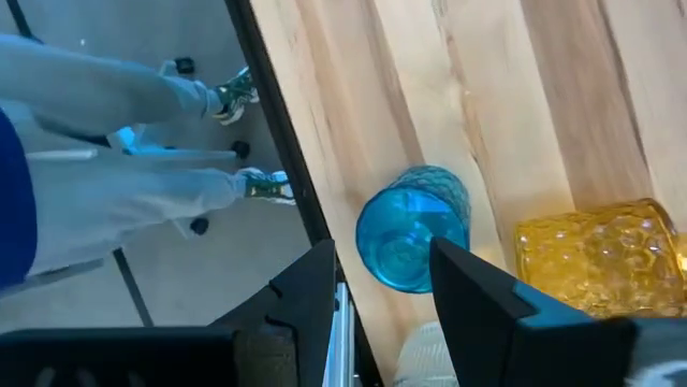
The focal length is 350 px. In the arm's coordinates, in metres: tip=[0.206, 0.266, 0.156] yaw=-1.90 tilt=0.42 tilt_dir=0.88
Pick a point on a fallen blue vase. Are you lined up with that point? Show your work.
Fallen blue vase: pixel (410, 228)
Going straight down, the gripper lands at: (427, 201)
Offset right in the image ≈ -0.006 m
Offset up in the image ≈ -0.011 m
Image right, in the arm's axes = (cos(yaw), sin(yaw)) = (cos(-1.90), sin(-1.90)) = (-0.323, -0.946)
Image up, in the arm's axes = (-sin(yaw), cos(yaw)) = (0.946, -0.323)
Move = offset right × image right + offset up × image up = -0.006 × (-0.323, -0.946) + (-0.011) × (0.946, -0.323) = (-0.008, 0.009) m
New position = tip + move = (0.206, 0.266) + (-0.008, 0.009) = (0.198, 0.275) m
Distance to move = √((-0.008)² + 0.009²) = 0.012 m
Lined up (within 0.02 m)? 0.012 < 0.02, so yes
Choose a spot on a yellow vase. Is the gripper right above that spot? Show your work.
Yellow vase: pixel (601, 263)
Going straight down, the gripper lands at: (427, 201)
Offset right in the image ≈ 0.088 m
Offset up in the image ≈ -0.034 m
Image right, in the arm's axes = (cos(yaw), sin(yaw)) = (cos(-1.90), sin(-1.90)) = (-0.323, -0.946)
Image up, in the arm's axes = (-sin(yaw), cos(yaw)) = (0.946, -0.323)
Move = offset right × image right + offset up × image up = 0.088 × (-0.323, -0.946) + (-0.034) × (0.946, -0.323) = (-0.061, -0.072) m
New position = tip + move = (0.206, 0.266) + (-0.061, -0.072) = (0.145, 0.194) m
Distance to move = √((-0.061)² + (-0.072)²) = 0.094 m
Lined up (within 0.02 m)? 0.094 ≥ 0.02, so no
